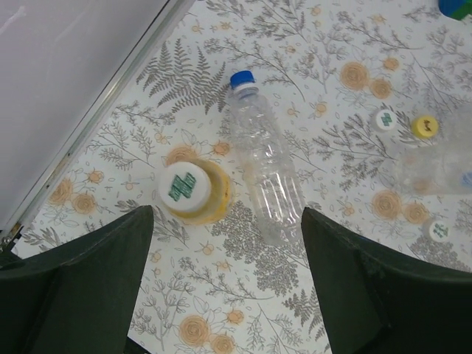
[request] Please check if the loose yellow cap near [425, 127]'s width goes beyond 2 cm.
[reply] Yes
[request] which of the round white cap near [184, 188] and the loose yellow cap near [425, 127] does the camera see from farther away
[reply] The loose yellow cap is the farther one.
[request] How far is the round white cap near [184, 188] from the loose white cap near [383, 119]? (Unit: cm)
[reply] I get 32.6 cm.
[request] How much distance separates the camera from the loose white cap near [383, 119]? (Unit: cm)
[reply] 38.2 cm.
